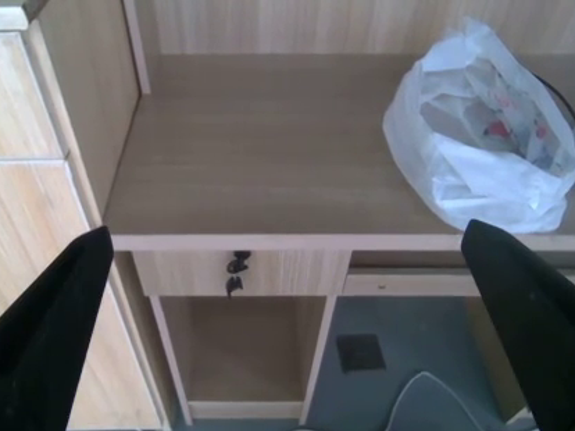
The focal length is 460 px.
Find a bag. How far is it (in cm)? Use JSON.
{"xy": [481, 125], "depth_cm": 69.2}
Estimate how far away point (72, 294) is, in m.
0.104
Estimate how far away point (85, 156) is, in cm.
49.8
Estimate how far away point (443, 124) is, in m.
0.700
